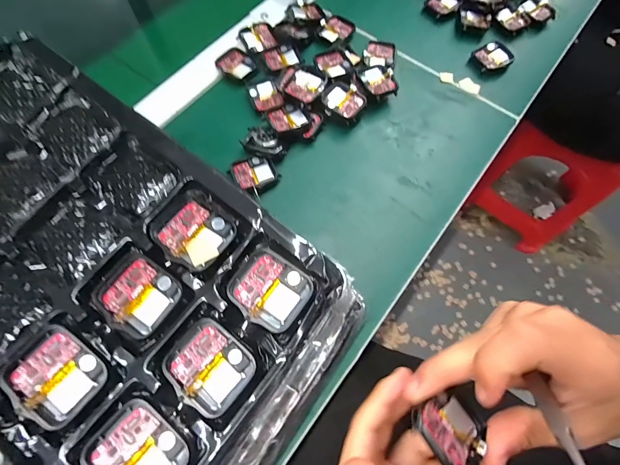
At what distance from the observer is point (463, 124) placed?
14.11 inches

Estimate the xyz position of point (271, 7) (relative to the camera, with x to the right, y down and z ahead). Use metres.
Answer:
(-0.048, -0.282, 0.406)

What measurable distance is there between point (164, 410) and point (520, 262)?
1.20 meters

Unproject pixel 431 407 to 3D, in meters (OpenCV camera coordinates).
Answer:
(0.068, 0.099, 0.183)

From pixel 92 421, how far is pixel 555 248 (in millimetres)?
1332

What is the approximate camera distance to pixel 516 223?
1011 mm

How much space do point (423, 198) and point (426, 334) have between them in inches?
30.17

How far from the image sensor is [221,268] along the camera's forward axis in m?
0.18

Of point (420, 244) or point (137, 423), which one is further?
point (420, 244)

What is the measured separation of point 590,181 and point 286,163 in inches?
34.71

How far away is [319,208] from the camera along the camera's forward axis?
0.33 meters

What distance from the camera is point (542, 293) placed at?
104.3 cm

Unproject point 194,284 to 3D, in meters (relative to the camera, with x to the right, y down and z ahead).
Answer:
(-0.064, 0.029, 0.182)

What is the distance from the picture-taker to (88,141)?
215 millimetres

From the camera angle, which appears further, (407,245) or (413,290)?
(413,290)

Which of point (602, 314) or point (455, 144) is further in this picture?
point (602, 314)

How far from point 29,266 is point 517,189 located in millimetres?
1365

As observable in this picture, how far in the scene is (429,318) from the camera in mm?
991

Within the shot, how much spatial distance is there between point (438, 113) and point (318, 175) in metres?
0.15

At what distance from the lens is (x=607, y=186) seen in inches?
31.94

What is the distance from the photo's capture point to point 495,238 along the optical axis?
1116mm

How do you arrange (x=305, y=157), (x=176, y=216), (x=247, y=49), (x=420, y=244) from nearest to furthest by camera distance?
(x=176, y=216) < (x=420, y=244) < (x=305, y=157) < (x=247, y=49)

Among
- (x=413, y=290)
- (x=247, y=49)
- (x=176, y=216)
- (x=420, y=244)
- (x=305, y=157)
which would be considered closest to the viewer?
(x=176, y=216)
